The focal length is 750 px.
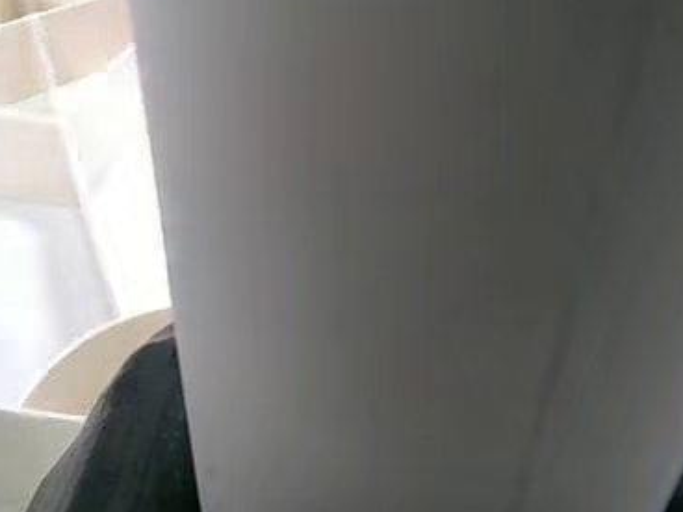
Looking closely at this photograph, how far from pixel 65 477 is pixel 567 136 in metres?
0.045

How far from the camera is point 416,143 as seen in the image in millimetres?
49

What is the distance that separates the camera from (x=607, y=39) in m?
0.045

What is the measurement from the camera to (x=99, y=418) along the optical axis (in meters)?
0.064

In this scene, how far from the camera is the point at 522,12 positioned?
0.044m

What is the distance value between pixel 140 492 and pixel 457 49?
0.039 meters

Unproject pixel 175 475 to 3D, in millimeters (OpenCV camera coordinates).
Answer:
(-13, 17, 60)

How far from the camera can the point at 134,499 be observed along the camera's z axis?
57mm

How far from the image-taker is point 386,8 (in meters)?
0.045

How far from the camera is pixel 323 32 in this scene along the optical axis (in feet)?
0.153

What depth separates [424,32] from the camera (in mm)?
46

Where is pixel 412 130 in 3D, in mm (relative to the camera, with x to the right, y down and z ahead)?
(5, -8, 49)

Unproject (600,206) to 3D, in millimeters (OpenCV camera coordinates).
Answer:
(17, -3, 51)

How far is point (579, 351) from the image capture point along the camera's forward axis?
0.056 m
